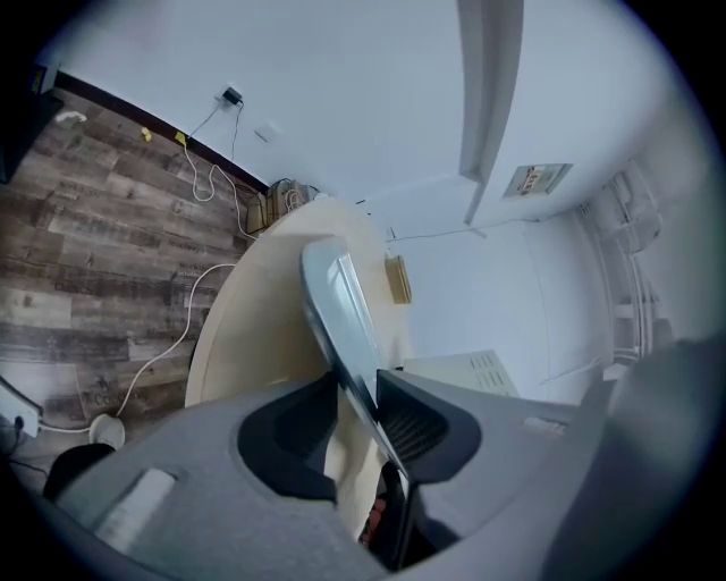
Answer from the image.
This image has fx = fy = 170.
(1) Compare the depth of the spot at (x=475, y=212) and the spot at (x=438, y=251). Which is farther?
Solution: the spot at (x=438, y=251)
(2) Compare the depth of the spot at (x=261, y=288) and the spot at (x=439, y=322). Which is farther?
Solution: the spot at (x=439, y=322)
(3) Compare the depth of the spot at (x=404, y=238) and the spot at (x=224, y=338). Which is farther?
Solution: the spot at (x=404, y=238)
